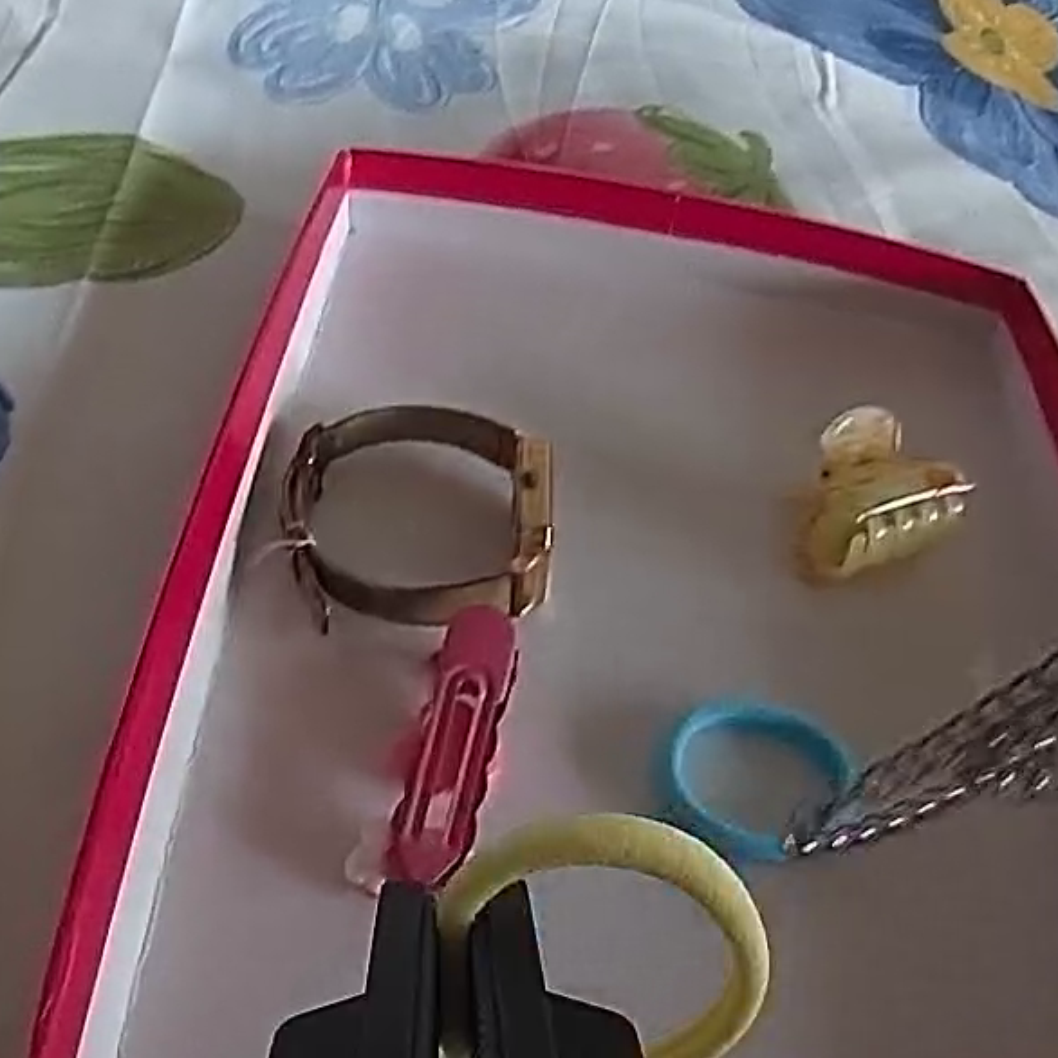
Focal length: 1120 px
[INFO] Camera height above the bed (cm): 19.8
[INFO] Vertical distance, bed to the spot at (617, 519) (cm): 1.7
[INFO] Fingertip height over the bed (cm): 7.4
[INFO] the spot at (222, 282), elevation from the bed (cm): 0.0
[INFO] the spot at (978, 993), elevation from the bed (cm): 3.4
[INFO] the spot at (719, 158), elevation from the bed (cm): 3.1
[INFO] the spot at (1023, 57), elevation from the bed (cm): 6.6
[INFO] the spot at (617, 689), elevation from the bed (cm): 1.9
